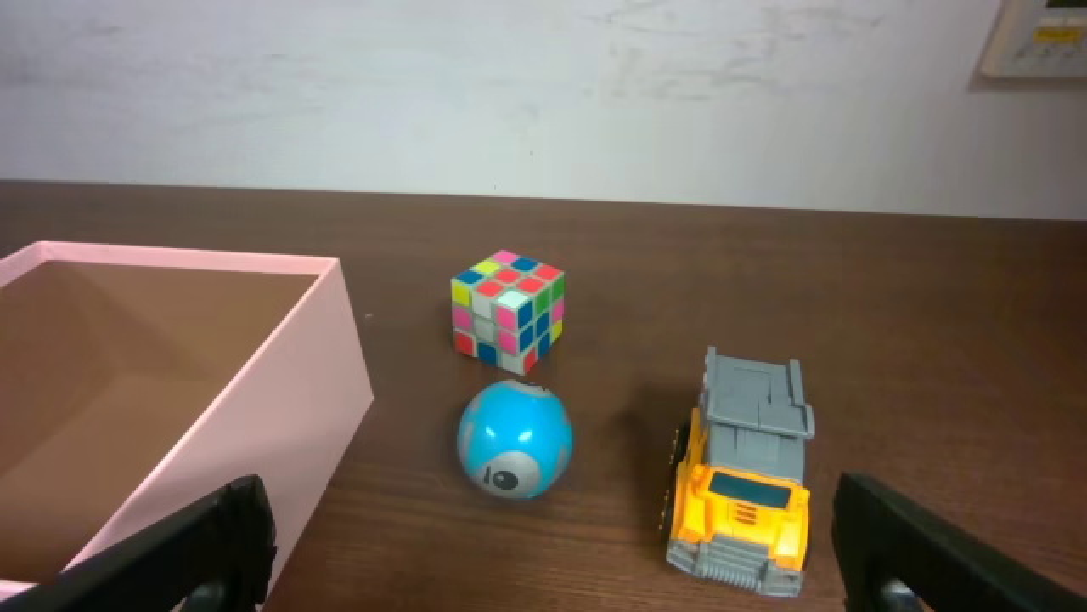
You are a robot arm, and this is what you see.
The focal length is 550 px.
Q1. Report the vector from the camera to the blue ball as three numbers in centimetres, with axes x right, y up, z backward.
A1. (-1.1, -6.2, -25.9)

